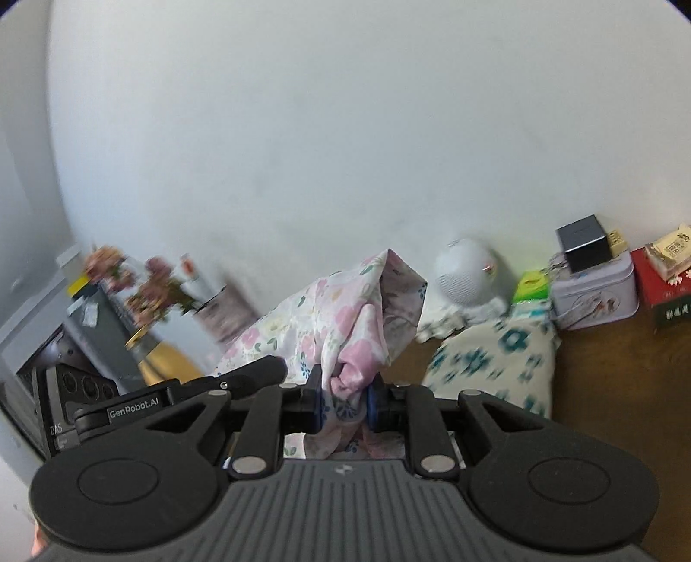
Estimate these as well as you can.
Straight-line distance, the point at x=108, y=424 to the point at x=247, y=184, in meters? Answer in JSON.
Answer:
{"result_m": 0.512}
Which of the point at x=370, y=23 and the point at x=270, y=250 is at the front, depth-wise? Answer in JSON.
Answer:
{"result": "point at x=370, y=23"}
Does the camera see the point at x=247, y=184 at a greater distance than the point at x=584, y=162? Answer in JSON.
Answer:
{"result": true}
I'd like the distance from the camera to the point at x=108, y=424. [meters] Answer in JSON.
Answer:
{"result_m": 0.130}
